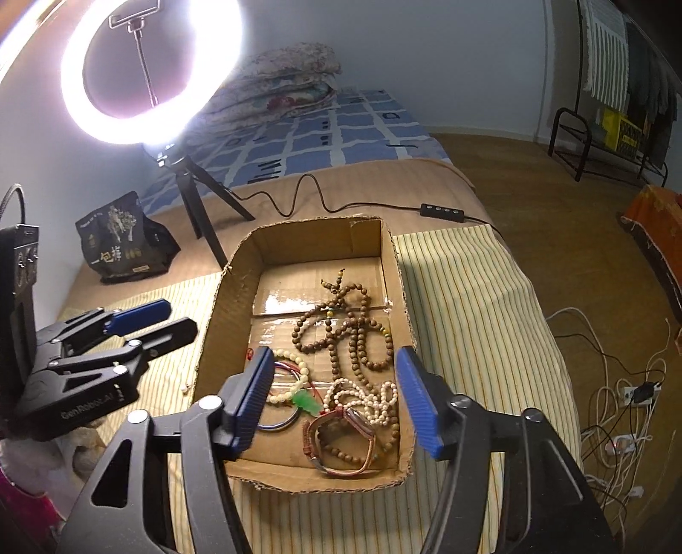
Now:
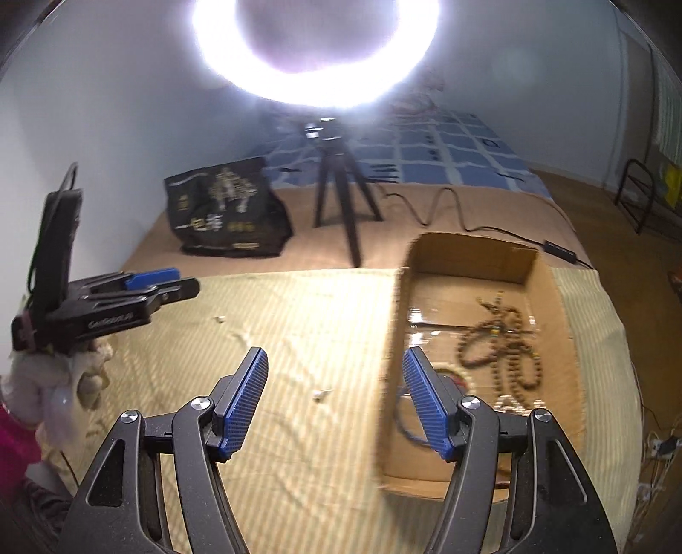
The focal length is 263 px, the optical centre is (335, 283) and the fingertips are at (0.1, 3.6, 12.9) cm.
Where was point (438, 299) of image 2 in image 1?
[283, 288]
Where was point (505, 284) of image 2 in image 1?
[357, 261]
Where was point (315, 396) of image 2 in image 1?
[182, 391]
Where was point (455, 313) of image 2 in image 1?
[298, 300]
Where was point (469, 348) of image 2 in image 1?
[306, 333]
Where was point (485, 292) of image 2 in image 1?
[331, 273]
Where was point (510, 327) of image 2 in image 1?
[355, 305]
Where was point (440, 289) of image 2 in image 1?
[286, 278]
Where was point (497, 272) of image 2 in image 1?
[346, 250]
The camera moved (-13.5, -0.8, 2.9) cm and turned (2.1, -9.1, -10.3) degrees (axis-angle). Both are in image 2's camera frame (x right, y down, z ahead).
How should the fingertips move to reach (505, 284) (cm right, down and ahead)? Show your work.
In image 1: (357, 261)
Lens distortion: too large to triangulate
Depth ≈ 28.5 cm
Right of the camera ≈ 21.7 cm
Down from the camera ≈ 0.2 cm
From the fingertips = (right, down, depth) - fingertips = (21.7, 0.2, 28.5) - (0.1, 3.6, 12.9) = (21.6, -3.4, 15.6) cm
Would the fingertips close on that exact spot? no
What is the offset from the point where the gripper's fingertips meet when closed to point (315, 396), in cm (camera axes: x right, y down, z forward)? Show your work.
In image 1: (182, 391)
Lens distortion: too large to triangulate
Depth ≈ 24.1 cm
Right of the camera ≈ -1.9 cm
Down from the camera ≈ 11.1 cm
From the fingertips = (right, down, depth) - fingertips = (-1.9, 11.1, 24.1) - (0.1, 3.6, 12.9) = (-2.0, 7.5, 11.2) cm
Would the fingertips close on that exact spot? no
